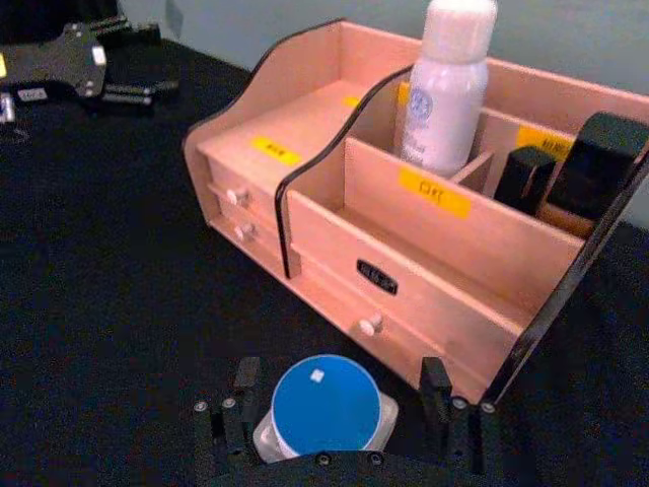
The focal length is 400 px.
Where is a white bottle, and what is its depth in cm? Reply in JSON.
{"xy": [446, 91], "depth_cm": 22.1}
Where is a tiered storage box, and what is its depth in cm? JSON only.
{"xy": [335, 255], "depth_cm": 25.6}
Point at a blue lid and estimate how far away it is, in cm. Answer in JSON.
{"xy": [325, 407], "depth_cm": 19.3}
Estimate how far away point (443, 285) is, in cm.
20.1
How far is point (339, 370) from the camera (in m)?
0.21
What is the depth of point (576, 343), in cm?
27.2
